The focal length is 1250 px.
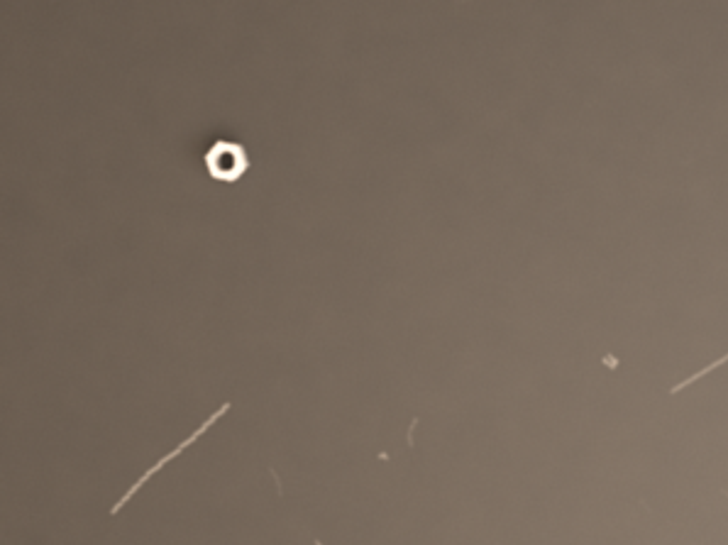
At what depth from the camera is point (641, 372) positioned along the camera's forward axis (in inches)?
13.65

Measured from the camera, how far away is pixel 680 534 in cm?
35.3

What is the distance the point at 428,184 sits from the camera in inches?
13.65

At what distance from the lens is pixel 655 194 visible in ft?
1.109

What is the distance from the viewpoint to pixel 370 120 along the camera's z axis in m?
0.346

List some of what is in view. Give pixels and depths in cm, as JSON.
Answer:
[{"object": "nut", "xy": [216, 160], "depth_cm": 35.1}]

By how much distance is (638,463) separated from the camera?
1.151 ft

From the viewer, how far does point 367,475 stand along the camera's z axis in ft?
1.192
